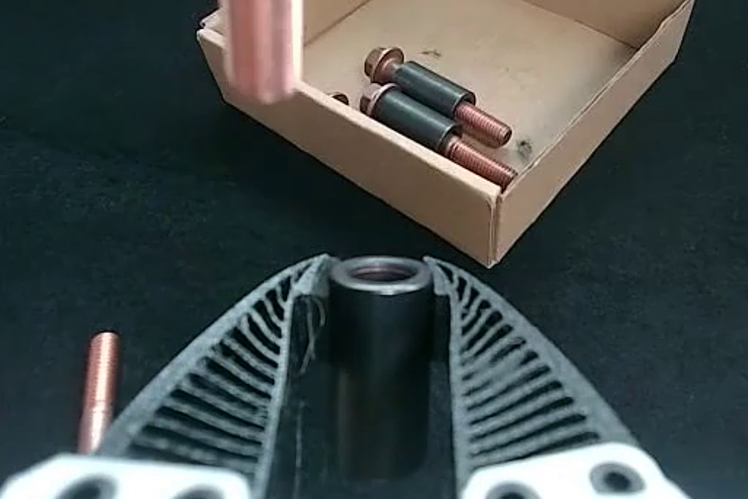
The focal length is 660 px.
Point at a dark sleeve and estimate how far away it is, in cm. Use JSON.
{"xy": [378, 385], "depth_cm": 11.7}
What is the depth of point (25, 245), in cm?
27.9
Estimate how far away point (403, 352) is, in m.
0.117
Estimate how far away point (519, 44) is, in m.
0.334
